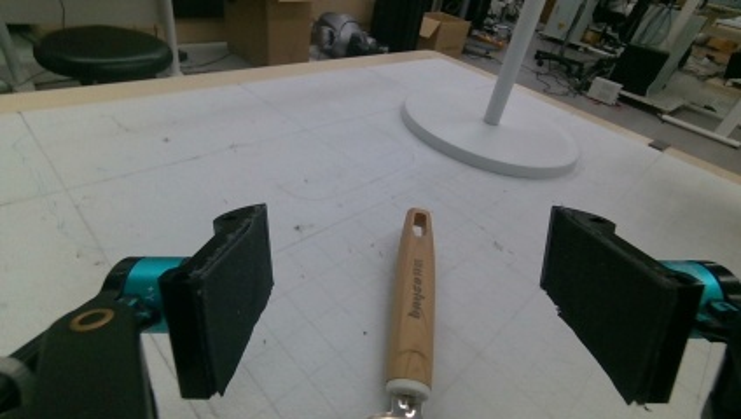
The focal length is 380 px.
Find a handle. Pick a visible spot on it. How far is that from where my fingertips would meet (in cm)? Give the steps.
Where the fingertips would meet: pixel (403, 234), depth ≈ 11.4 cm
Handle: pixel (413, 315), depth ≈ 19.3 cm
Ahead = object depth − fingertip depth = 19.3 − 11.4 = 7.9 cm
Right of the fingertips ≈ 1.2 cm
Down from the fingertips ≈ 4.6 cm
Total distance = √(ahead² + right² + down²) = √(7.9² + 1.2² + 4.6²) = 9.2 cm
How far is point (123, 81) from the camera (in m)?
0.983
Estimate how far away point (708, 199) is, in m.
0.409
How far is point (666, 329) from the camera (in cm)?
6.3
